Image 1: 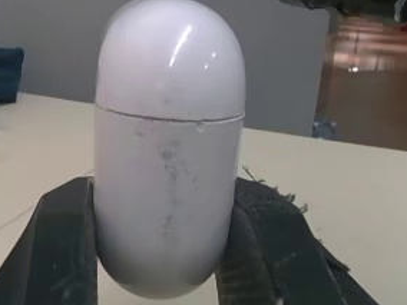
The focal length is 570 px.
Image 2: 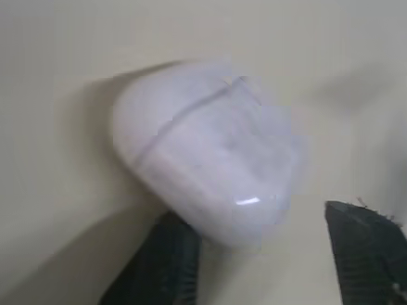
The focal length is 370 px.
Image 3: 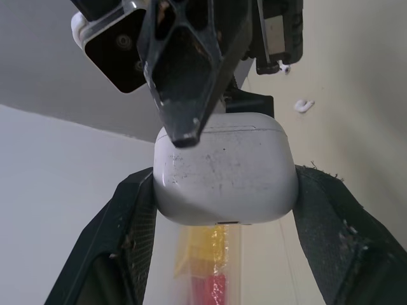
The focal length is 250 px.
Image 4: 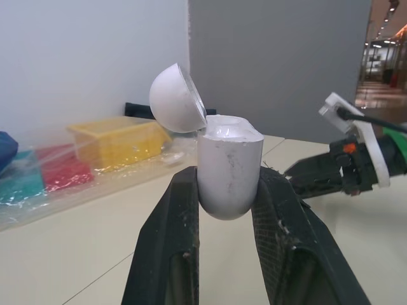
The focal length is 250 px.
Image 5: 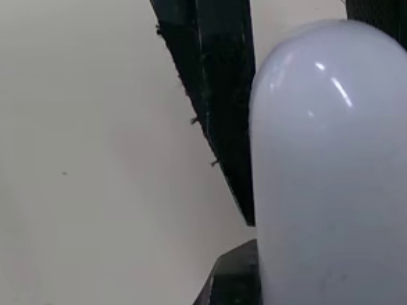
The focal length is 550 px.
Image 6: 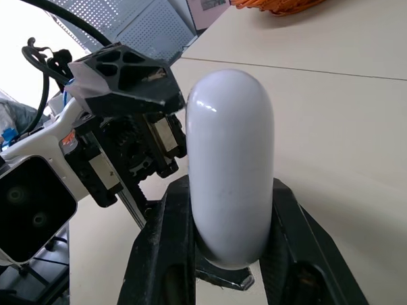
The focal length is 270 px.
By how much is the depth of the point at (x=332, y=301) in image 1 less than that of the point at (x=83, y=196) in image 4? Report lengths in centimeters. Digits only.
30
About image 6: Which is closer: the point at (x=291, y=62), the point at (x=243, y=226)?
point at (x=243, y=226)
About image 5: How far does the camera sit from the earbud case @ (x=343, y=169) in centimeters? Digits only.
6
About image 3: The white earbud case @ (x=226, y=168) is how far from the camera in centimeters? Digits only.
9
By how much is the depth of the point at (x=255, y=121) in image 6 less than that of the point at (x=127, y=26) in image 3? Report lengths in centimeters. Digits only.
6
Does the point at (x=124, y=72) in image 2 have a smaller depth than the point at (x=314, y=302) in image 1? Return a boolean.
false
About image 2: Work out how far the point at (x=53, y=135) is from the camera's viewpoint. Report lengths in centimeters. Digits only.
7
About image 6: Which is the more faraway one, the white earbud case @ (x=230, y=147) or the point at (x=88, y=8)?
point at (x=88, y=8)
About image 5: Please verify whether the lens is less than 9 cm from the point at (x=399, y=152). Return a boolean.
true
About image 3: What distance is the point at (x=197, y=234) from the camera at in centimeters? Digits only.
51
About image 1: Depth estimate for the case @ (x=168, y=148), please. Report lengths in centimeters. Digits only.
8
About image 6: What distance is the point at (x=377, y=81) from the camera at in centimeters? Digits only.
24
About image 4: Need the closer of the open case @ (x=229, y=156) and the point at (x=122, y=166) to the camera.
open case @ (x=229, y=156)
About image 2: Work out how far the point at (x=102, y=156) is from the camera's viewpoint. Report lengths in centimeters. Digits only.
8
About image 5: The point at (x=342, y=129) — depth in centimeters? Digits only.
6
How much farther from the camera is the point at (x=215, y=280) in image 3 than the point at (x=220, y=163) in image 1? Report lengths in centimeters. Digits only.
35
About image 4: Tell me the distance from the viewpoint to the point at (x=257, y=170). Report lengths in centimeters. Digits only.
8
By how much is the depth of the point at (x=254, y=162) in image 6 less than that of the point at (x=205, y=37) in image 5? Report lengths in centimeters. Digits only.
3
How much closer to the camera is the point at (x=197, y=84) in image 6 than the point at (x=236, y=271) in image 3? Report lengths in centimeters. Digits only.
33
